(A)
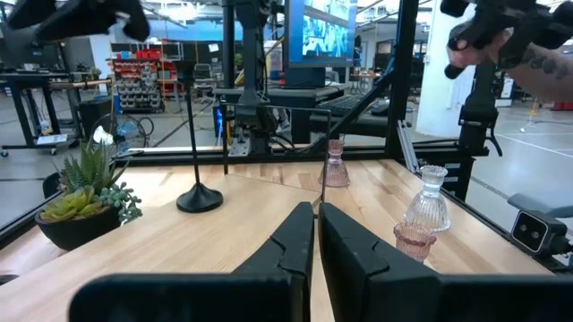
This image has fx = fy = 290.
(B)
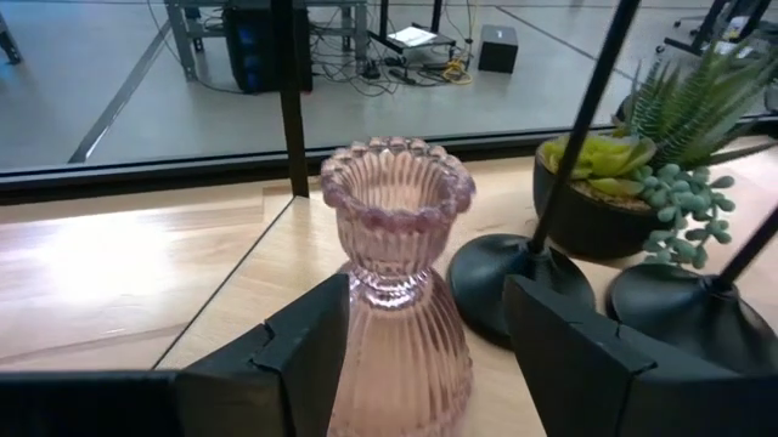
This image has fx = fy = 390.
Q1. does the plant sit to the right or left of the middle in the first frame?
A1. left

